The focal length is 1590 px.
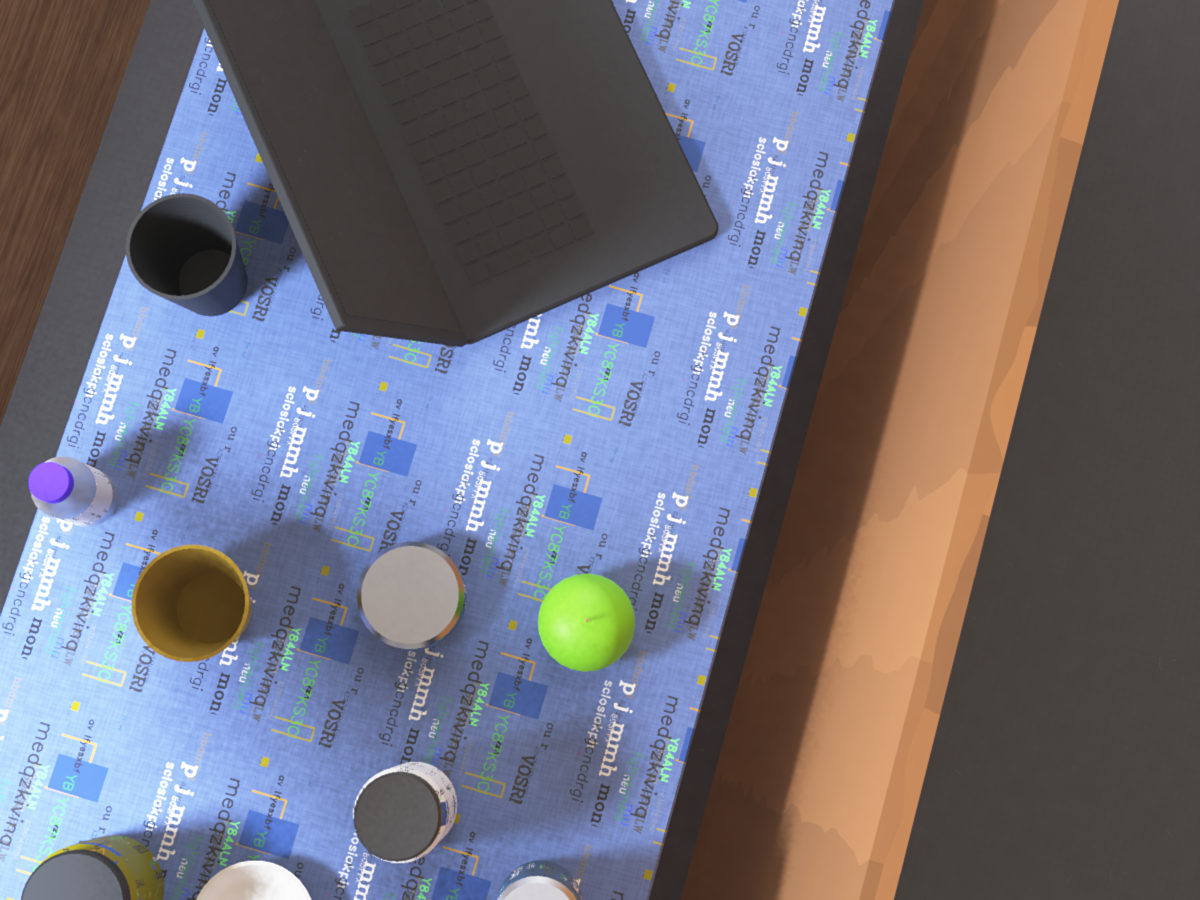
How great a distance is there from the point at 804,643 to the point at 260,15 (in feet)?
2.484

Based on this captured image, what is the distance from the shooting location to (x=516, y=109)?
134.0cm

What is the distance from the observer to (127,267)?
1328mm

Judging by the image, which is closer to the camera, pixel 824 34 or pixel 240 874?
pixel 240 874

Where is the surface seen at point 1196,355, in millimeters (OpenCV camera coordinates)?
(797, -126, 2124)

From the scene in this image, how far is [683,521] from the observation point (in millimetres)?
1302

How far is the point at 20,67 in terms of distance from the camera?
6.070 ft

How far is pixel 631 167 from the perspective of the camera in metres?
1.335

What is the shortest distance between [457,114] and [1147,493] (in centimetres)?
118.0

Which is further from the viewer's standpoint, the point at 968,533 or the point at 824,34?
the point at 824,34

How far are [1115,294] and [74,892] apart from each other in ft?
5.082

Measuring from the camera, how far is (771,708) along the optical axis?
1639mm

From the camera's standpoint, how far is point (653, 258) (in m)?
1.323

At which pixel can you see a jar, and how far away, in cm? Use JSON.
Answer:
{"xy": [404, 811], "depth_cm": 113.8}

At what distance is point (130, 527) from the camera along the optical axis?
1.294m

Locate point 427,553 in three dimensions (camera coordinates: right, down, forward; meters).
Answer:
(-0.137, 0.082, 1.259)

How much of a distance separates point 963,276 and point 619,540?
0.344m

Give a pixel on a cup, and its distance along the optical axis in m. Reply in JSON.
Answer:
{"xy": [187, 254], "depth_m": 1.318}

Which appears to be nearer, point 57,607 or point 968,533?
point 968,533
